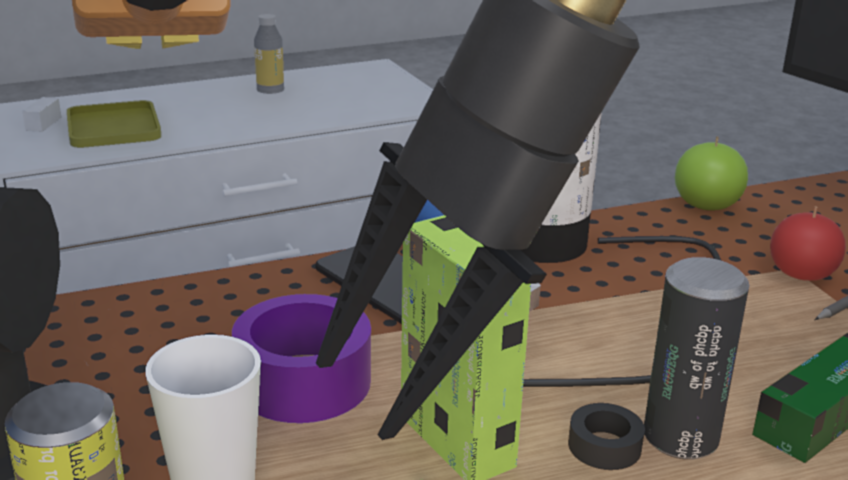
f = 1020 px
**What's the distance between the spot at pixel x=70, y=149 and the box at x=485, y=374?**
approximately 113.7 centimetres

**What's the distance between the can at x=694, y=356 and the spot at pixel x=161, y=142?**
approximately 114.8 centimetres

**What's the distance between the spot at pixel x=755, y=242 and the spot at pixel x=666, y=151?**
approximately 245.1 centimetres

**What's the distance between the spot at pixel x=739, y=375 and the spot at pixel x=432, y=208?**
approximately 30.9 centimetres

